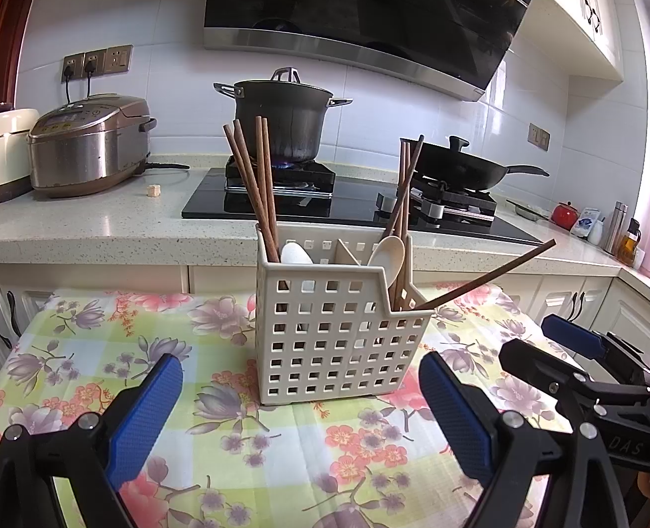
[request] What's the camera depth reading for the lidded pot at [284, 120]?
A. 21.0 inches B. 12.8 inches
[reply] A. 21.0 inches
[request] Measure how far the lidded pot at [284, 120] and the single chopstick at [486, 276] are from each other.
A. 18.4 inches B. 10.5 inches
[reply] A. 18.4 inches
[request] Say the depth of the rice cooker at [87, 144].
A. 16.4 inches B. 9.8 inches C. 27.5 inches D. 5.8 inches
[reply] A. 16.4 inches
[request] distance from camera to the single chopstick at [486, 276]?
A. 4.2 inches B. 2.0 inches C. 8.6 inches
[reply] C. 8.6 inches
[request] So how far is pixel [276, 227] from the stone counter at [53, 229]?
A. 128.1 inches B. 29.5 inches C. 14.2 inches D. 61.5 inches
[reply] C. 14.2 inches
